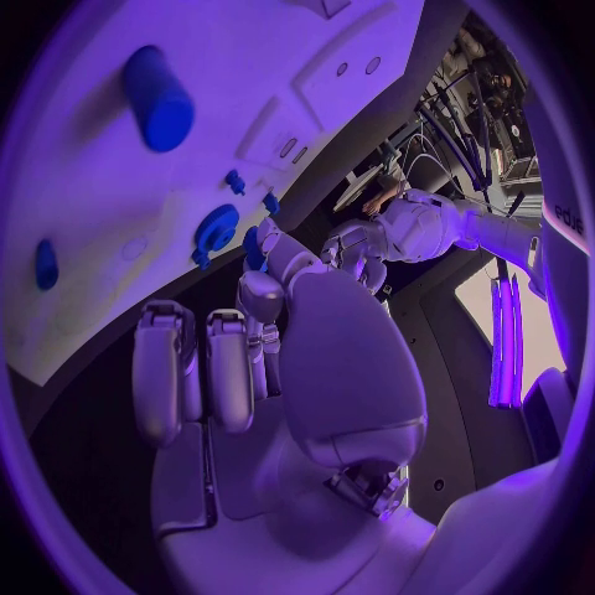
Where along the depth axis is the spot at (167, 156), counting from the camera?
Roughly 7.0cm.
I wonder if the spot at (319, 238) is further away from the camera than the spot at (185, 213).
yes
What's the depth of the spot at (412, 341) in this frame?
It's about 178.6cm away.
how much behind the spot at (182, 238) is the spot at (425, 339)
By about 147.6cm.
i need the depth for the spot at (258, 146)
Its depth is about 12.2cm.
